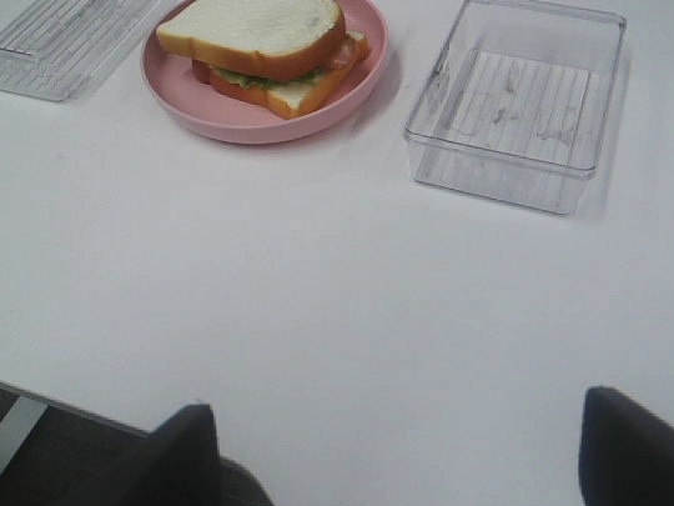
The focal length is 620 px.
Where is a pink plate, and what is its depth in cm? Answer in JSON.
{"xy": [205, 111], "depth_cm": 50.4}
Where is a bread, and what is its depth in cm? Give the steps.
Pixel: (277, 40)
Edges: (159, 40), (342, 40)
Apparent span = 342 - 159 = 183 px
True span ~ 14.4 cm
Depth = focal length * true span / apparent span = 620 * 14.4 / 183 = 48.8 cm
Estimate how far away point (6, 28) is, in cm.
59.2
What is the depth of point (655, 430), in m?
0.100
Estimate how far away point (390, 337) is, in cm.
38.9
